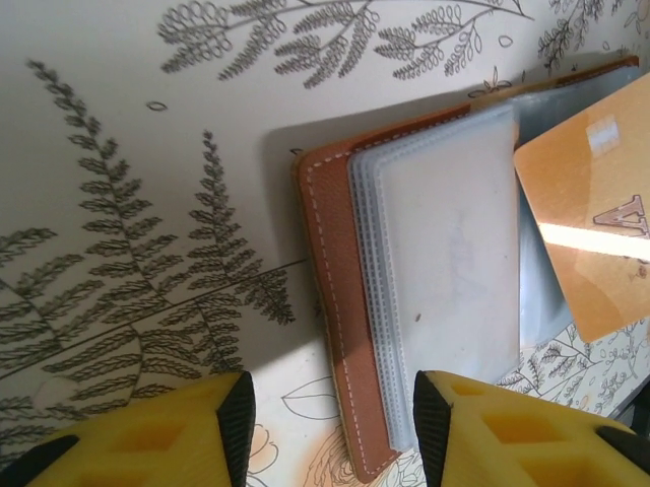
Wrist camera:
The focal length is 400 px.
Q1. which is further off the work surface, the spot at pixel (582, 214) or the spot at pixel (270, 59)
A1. the spot at pixel (582, 214)

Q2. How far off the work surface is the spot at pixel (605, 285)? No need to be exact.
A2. 3 centimeters

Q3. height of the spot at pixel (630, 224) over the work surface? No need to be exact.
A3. 3 centimeters

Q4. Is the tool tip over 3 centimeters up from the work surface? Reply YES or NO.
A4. NO

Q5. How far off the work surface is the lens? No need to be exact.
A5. 8 centimeters

